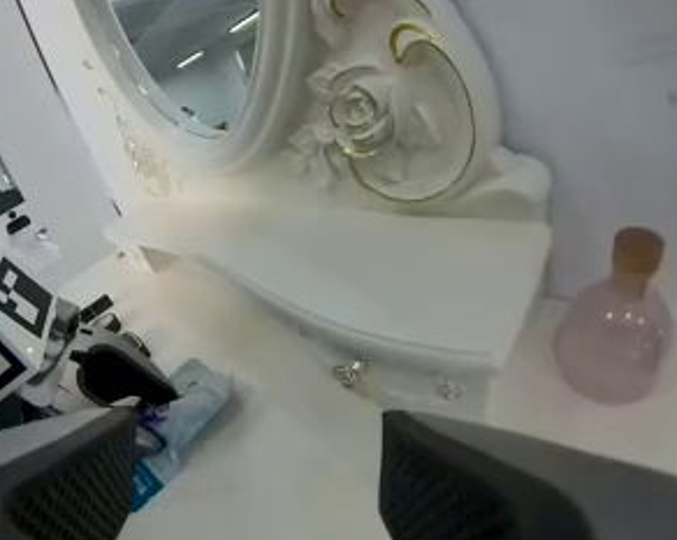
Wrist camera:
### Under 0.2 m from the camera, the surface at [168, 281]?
no

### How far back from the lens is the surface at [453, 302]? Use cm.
21.5 cm

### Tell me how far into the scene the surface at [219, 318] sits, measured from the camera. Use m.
0.416 m

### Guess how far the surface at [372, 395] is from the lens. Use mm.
262 mm

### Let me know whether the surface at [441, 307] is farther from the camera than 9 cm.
yes

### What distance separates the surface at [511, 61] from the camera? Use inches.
8.5 in

